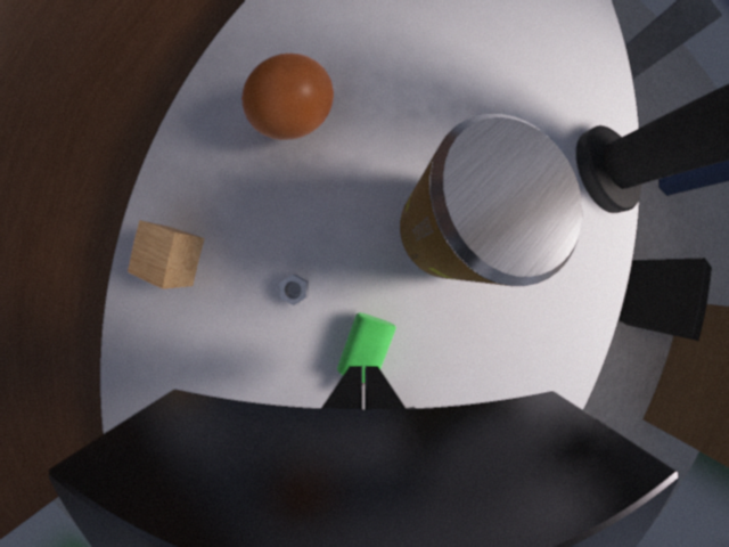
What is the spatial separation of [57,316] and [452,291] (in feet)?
2.05

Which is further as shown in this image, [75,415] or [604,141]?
[75,415]

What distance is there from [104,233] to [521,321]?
65.5 centimetres

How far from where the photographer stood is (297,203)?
0.678 feet

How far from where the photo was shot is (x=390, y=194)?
20.6 centimetres

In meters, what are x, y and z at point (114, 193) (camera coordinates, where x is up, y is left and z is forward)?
(0.150, 0.467, 0.371)

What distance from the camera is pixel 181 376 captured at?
8.25 inches

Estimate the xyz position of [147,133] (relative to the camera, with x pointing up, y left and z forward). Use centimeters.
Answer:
(27.1, 42.2, 39.2)

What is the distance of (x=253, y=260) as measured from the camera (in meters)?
0.21

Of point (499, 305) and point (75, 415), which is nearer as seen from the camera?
point (499, 305)

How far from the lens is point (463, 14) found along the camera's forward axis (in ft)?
0.67

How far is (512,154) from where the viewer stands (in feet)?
0.31

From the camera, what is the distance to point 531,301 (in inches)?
8.11

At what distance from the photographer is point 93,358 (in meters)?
0.40

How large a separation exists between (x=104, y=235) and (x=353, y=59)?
0.53 m

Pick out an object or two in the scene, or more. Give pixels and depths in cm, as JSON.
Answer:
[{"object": "nut", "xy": [288, 295], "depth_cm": 20.3}, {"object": "charger", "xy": [367, 342], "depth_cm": 18.7}, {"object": "can", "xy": [493, 205], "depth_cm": 9.6}, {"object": "block", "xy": [165, 255], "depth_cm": 16.6}, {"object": "ball", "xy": [287, 96], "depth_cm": 14.6}]

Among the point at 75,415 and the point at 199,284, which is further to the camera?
the point at 75,415

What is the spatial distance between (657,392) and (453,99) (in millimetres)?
2332
